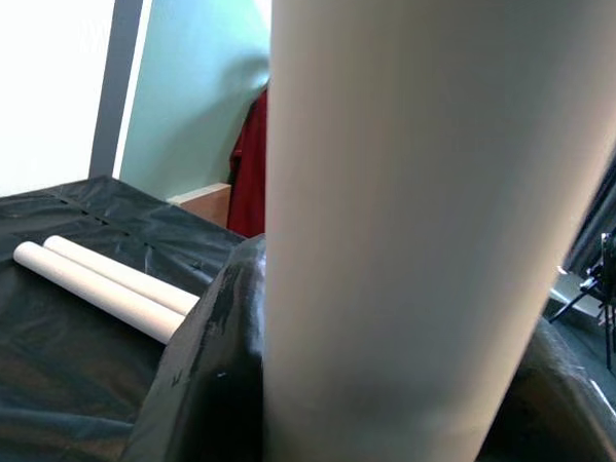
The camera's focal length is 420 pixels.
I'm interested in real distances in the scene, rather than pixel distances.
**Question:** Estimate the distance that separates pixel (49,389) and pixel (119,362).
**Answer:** 66 mm

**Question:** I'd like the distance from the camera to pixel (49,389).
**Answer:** 365 mm

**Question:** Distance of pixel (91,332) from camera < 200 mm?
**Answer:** nope

